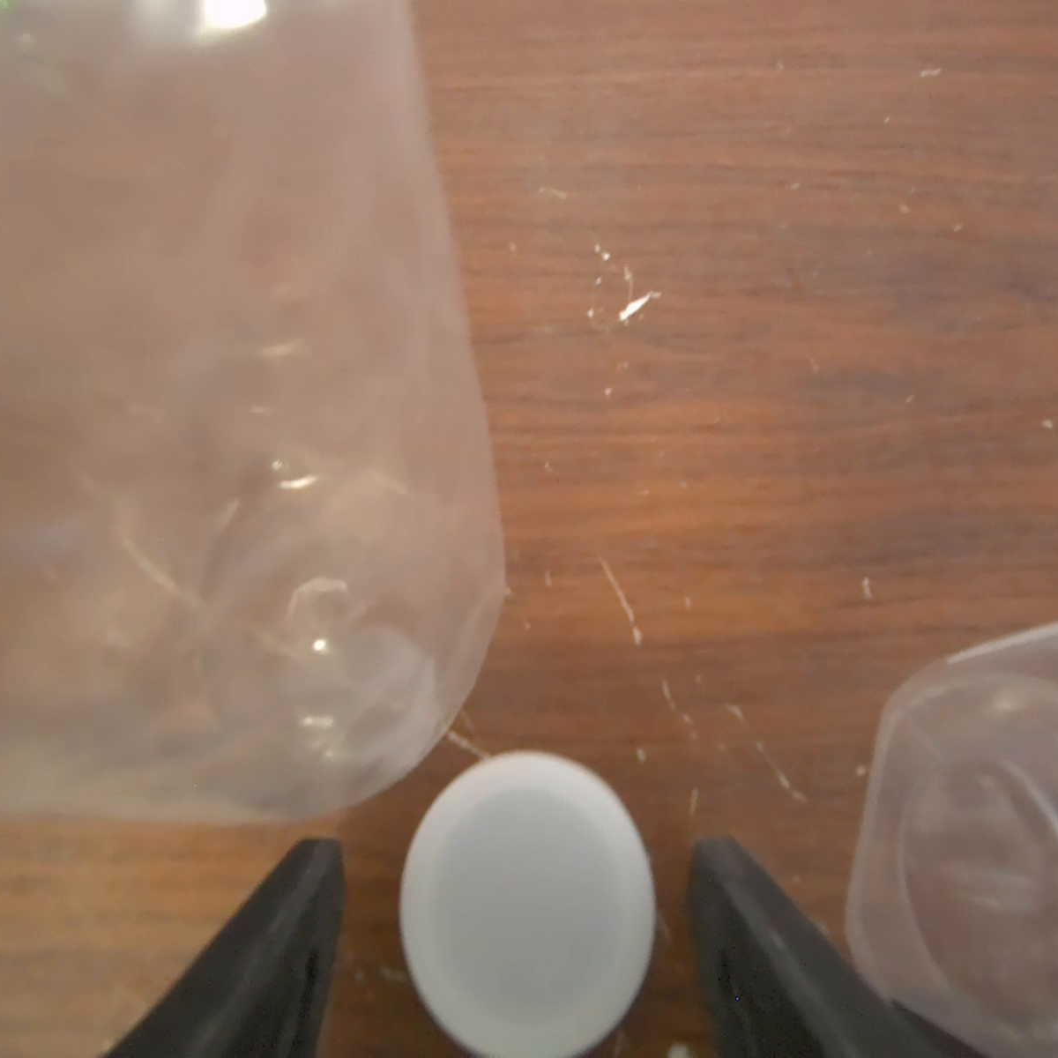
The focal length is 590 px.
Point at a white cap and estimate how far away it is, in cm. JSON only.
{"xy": [527, 883], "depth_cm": 9.8}
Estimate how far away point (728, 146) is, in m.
0.16
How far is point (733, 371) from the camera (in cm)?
13.6
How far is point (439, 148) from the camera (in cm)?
16.4
